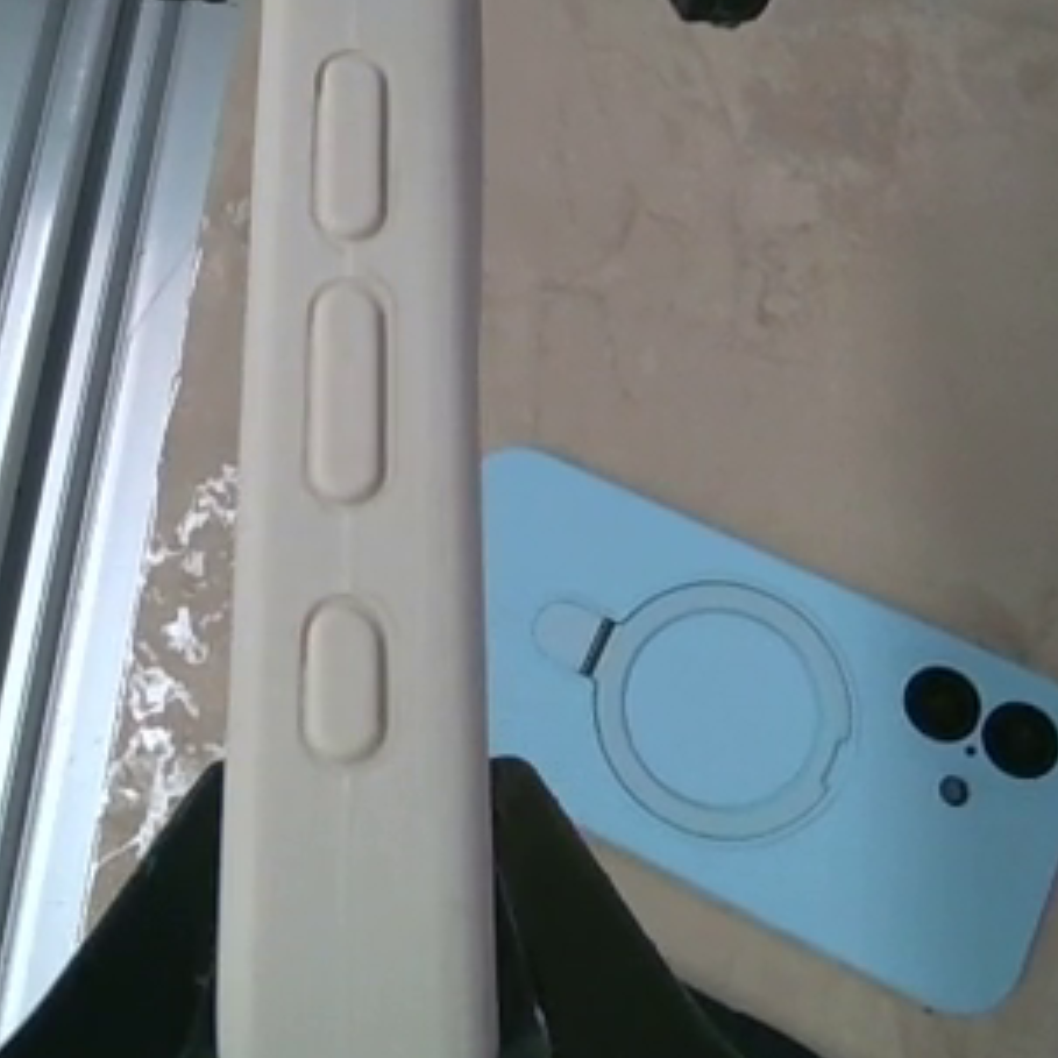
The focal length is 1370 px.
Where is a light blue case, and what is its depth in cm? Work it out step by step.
Position in the image: (707, 700)
Edges: (675, 875), (821, 582)
Size in pixels = sqrt((821 - 675)^2 + (875 - 582)^2) = 327 px
True size: about 7.4 cm
Distance from the camera = focal length * true size / size in pixels = 1370 * 7.4 / 327 = 31.0 cm
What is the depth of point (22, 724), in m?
0.34
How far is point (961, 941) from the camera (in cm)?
28.7
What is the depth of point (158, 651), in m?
0.34
